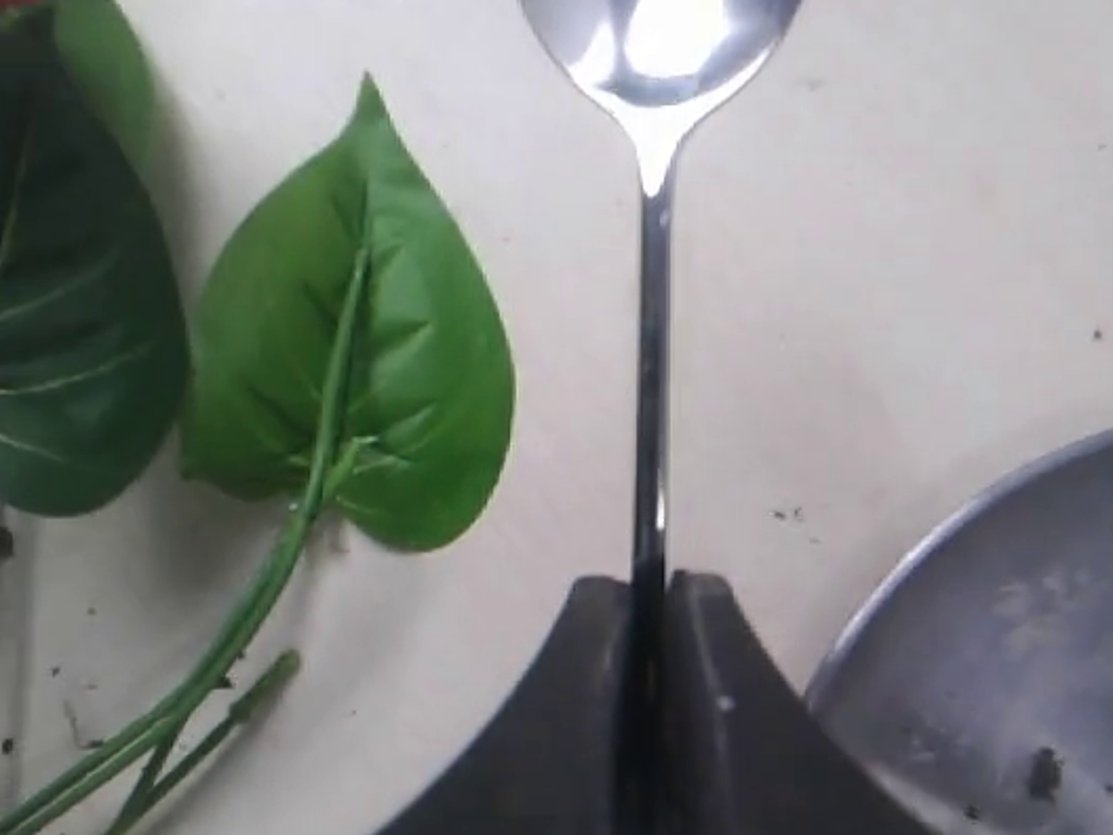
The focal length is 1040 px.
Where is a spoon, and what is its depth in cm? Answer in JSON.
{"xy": [662, 7], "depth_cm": 11.9}
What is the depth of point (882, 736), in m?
0.236
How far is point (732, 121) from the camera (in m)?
0.262
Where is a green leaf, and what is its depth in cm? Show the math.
Position in the image: (433, 374)
Endpoints: (219, 260), (508, 354)
Apparent size = √((508 - 219)² + (354 - 260)²) = 304 px
Actual size ≈ 6.7 cm
Distance = focal length · actual size / apparent size = 1040 · 6.7 / 304 = 22.9 cm
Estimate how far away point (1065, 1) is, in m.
0.270
